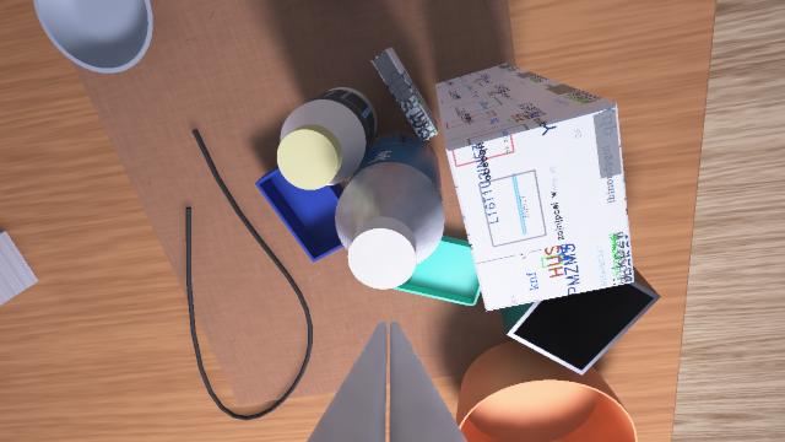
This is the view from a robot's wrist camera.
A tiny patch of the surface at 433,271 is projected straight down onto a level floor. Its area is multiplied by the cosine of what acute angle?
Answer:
0 degrees.
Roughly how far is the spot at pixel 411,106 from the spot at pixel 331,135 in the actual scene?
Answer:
6.5cm.
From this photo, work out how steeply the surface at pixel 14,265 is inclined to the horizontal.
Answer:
90 degrees.
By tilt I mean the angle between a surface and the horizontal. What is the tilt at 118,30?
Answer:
0 degrees.
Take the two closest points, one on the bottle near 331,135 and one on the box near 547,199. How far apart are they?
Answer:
4.4cm.
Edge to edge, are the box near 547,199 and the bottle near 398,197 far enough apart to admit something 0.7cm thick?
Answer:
Yes.
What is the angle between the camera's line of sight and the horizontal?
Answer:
67 degrees.
